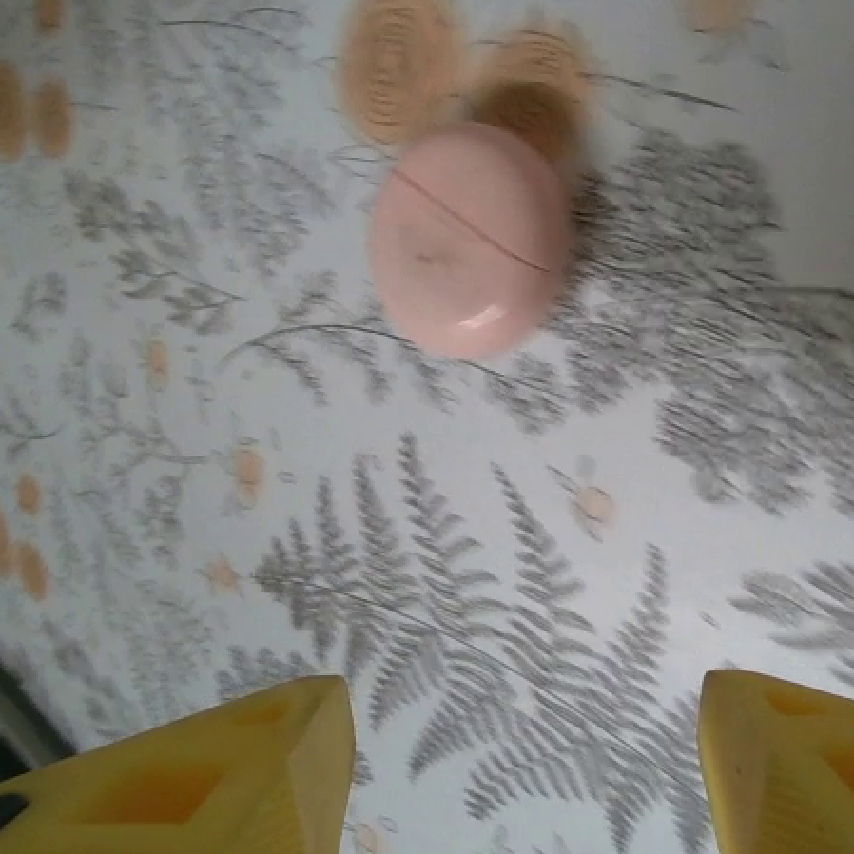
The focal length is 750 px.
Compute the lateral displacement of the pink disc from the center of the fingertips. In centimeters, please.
left by 1.0
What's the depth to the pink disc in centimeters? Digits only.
14.8
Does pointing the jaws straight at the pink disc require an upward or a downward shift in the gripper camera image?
up
